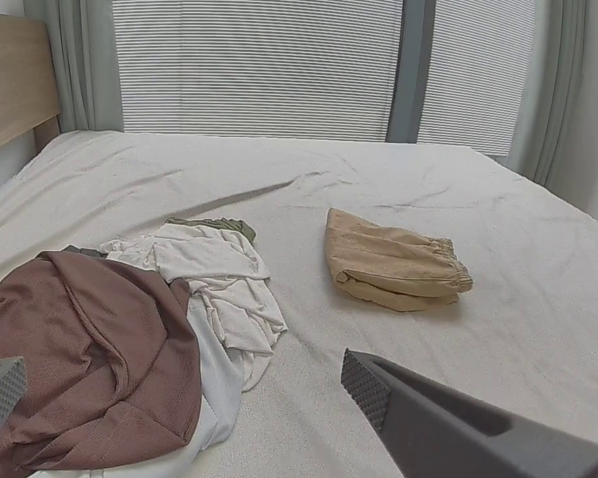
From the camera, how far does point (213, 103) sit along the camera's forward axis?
138.9cm

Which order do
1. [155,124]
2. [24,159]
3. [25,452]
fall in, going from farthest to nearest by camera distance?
[155,124]
[24,159]
[25,452]

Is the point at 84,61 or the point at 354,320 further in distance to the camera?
the point at 84,61

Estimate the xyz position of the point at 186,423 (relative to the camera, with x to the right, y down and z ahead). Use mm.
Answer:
(-95, 179, 297)

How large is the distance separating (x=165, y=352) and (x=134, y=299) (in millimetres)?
87

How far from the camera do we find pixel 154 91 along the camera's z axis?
50.24 inches

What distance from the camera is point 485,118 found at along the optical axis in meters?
1.774

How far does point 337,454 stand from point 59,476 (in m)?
0.268

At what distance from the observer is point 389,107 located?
5.550 ft

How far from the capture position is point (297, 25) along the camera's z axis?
1.354 meters

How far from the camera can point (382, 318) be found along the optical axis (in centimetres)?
55.2

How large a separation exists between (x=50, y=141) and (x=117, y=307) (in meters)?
1.126

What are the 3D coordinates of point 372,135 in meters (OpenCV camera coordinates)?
(0.387, -0.506, 1.723)

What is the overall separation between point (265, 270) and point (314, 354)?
16.7cm

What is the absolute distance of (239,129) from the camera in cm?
147.8

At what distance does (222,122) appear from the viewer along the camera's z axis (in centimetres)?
143.8

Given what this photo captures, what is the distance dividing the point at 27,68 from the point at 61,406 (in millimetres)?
1109

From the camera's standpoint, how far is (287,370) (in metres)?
0.435

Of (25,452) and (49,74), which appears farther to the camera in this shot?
(49,74)

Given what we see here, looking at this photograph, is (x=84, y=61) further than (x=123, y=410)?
Yes

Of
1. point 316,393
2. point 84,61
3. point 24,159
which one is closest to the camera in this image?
point 316,393

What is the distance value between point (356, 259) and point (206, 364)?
0.318 m

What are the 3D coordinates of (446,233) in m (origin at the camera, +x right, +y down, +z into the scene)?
(0.351, -0.006, 0.830)
